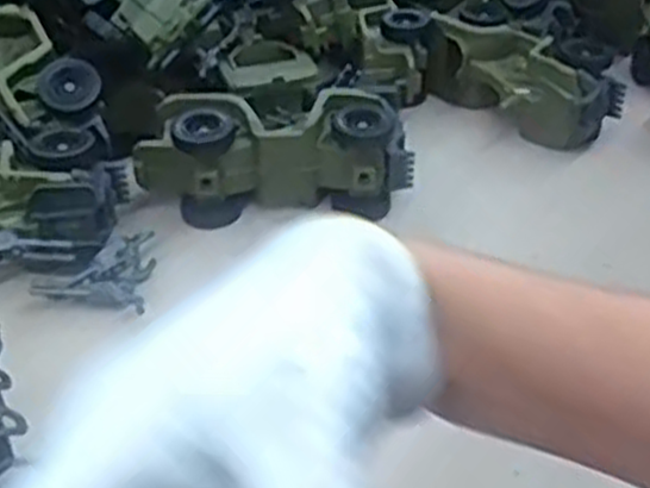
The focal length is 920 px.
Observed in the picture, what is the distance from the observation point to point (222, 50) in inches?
29.77

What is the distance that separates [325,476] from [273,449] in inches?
0.53

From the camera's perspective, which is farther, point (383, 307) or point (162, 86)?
point (162, 86)

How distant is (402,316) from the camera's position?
258 mm

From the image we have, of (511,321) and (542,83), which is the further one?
(542,83)

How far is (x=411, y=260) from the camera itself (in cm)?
26.2

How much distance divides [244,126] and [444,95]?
9.21 inches

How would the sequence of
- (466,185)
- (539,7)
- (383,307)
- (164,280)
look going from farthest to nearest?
(539,7)
(466,185)
(164,280)
(383,307)

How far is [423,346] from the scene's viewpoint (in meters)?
0.264

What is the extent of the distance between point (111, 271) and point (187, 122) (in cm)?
11.9

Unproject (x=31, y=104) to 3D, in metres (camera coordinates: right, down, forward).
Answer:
(-0.208, -0.100, 0.665)

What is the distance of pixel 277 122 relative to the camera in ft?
2.421

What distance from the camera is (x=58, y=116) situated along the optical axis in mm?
665

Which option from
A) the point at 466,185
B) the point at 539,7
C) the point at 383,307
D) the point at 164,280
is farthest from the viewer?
the point at 539,7

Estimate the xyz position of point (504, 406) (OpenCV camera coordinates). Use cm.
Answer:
(5.5, 5.0, 28.3)

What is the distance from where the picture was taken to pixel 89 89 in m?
0.674

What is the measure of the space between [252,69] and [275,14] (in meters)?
0.066

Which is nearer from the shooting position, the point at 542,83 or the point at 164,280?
the point at 164,280

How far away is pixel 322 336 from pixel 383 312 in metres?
0.025

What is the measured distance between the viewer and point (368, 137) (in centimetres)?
65.1

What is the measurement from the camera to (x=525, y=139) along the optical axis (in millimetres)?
782

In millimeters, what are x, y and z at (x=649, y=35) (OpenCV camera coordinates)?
(302, -194, 841)

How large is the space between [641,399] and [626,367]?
0.043 ft
